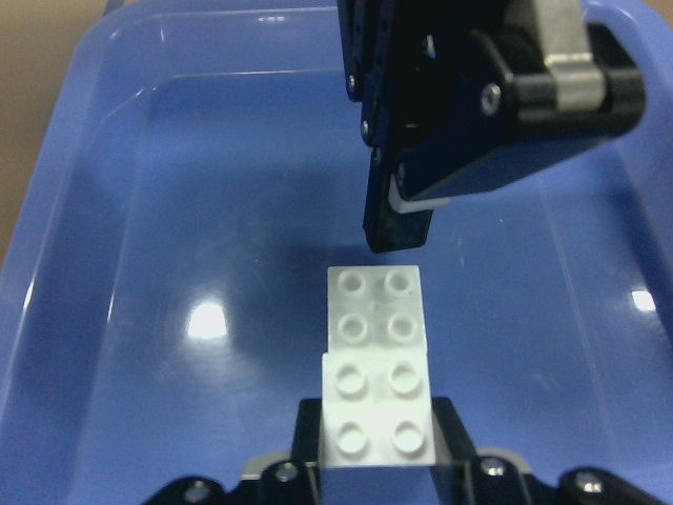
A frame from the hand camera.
Quick one: depth of the blue tray at (x=83, y=211) in m? ~0.18 meters
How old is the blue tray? I can't tell the tray's age from a photo.
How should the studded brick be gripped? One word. Gently
is the camera less than 0.4 meters away from the surface at (x=133, y=293) yes
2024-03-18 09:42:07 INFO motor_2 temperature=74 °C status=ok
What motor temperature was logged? 74 °C
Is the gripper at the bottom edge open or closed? Closed on a white brick
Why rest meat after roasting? Resting helps the meat keep its juices when it is sliced.
please estimate depth for the surface at (x=96, y=188)
[m] ~0.19 meters
